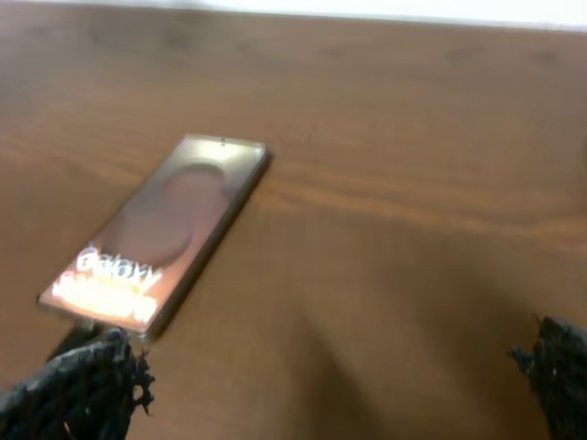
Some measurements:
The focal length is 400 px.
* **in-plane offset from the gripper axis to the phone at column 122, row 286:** left 113 millimetres and down 56 millimetres
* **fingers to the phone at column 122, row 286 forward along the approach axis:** 113 millimetres
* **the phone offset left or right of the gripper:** left 113 millimetres
